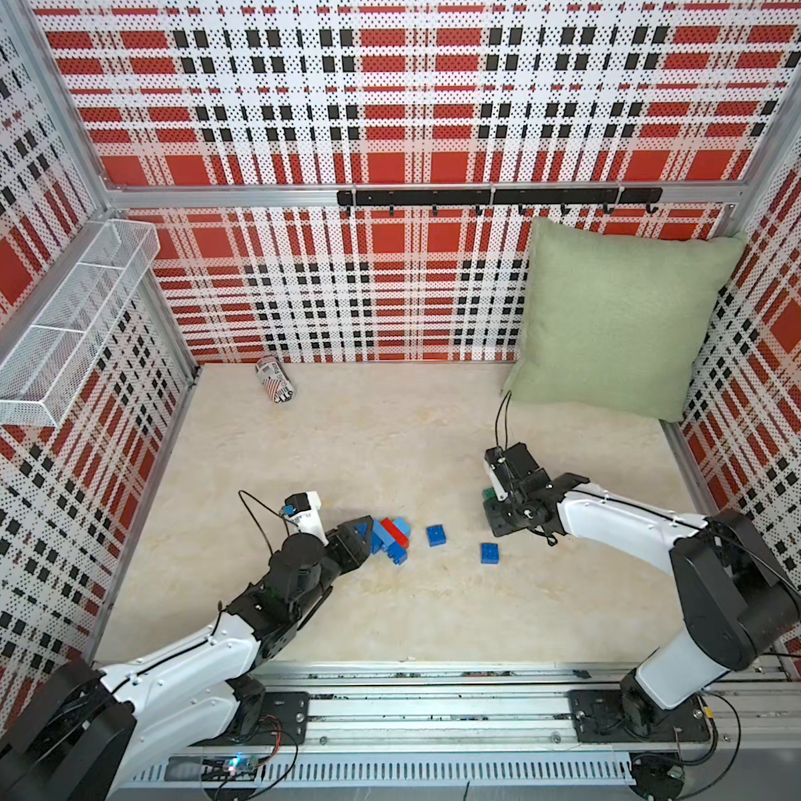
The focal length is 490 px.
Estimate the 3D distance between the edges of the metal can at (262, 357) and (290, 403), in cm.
15.6
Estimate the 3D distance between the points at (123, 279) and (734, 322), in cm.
114.0
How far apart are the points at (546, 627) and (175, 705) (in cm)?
59.6
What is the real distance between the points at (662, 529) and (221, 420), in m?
0.94
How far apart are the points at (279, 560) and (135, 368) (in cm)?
65.1
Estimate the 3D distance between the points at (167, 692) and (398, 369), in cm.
89.3
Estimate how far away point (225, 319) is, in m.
1.17
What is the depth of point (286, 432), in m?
1.12
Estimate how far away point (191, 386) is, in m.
1.25
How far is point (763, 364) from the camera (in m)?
0.90
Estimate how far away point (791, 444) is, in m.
0.84
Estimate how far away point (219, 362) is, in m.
1.27
